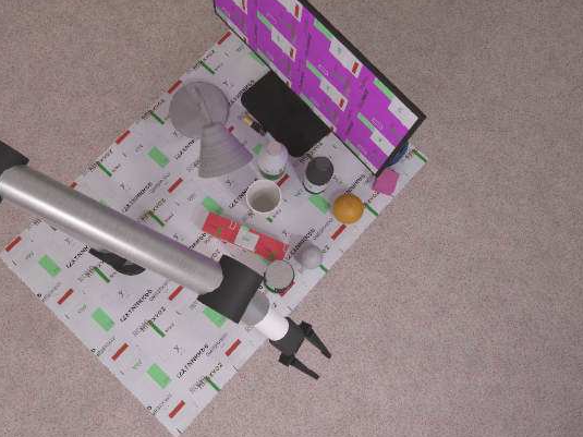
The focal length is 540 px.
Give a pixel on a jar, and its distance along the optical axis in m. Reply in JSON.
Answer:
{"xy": [278, 276], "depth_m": 1.118}

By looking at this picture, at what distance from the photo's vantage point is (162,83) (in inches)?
83.06

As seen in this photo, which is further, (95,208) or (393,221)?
(393,221)

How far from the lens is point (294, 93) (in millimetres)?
1240

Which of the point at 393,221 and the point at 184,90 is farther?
the point at 393,221

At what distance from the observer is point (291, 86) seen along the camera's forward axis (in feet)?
4.022

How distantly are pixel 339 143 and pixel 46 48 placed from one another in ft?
4.749

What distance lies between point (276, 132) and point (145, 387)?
67.4 centimetres

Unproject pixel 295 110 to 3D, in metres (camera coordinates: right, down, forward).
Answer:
(0.010, -0.268, 1.336)

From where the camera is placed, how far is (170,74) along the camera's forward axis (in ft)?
6.953

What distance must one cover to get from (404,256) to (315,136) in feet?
2.831

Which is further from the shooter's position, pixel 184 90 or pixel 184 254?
pixel 184 90

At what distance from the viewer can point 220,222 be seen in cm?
123.8

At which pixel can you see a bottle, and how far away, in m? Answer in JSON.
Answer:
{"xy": [317, 174], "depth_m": 1.183}

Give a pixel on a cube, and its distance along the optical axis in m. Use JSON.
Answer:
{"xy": [386, 182], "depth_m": 1.276}

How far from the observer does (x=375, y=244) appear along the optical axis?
2.033m

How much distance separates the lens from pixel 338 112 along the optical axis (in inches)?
44.32

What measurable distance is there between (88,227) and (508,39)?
2.019 metres

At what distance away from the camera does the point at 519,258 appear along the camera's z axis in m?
2.058

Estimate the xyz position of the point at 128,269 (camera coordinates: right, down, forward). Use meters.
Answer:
(-0.375, 0.118, 1.206)
